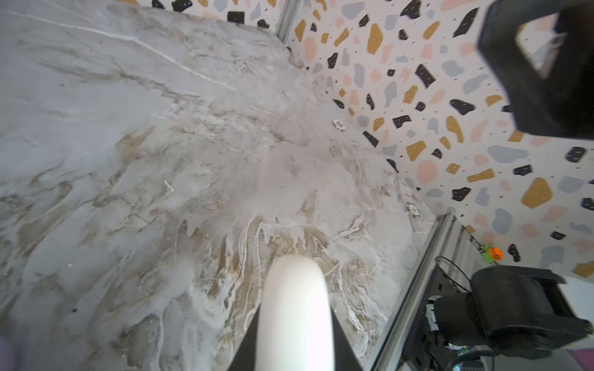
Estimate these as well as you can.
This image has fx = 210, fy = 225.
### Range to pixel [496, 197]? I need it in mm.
495 millimeters from the camera.

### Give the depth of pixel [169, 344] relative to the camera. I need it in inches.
About 7.3 inches.

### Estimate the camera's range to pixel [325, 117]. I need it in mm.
519 millimeters from the camera.

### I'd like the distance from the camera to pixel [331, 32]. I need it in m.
Looks like 0.609 meters.

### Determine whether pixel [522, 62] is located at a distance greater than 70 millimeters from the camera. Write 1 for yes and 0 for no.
1

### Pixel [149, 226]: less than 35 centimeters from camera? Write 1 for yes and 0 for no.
1

